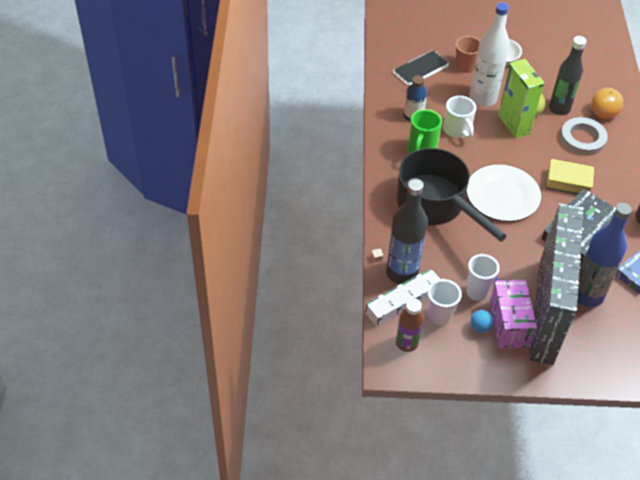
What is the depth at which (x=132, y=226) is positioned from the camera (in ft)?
11.02

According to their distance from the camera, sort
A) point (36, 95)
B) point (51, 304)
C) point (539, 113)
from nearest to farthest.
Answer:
point (539, 113), point (51, 304), point (36, 95)

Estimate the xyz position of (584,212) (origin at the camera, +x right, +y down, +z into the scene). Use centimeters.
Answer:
(63.5, -6.6, 230.8)

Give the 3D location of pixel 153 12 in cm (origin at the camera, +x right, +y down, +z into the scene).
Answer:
(-47.1, -64.4, 272.0)

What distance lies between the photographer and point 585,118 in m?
2.53

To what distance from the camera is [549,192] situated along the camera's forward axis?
239.3 cm

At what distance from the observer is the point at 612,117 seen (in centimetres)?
254.1

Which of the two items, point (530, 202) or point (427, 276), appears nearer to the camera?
point (427, 276)

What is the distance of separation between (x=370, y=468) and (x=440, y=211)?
0.92 m

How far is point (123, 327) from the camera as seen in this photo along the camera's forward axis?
121.85 inches

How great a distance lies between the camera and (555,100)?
254.0cm

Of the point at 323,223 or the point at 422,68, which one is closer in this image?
the point at 422,68

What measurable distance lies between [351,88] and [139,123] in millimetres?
1028

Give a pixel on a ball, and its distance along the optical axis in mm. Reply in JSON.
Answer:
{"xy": [481, 321], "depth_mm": 2090}

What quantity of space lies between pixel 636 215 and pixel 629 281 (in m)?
0.21

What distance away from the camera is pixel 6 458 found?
2.80 m

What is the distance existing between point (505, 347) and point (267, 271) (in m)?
1.30

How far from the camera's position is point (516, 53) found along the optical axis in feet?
8.84
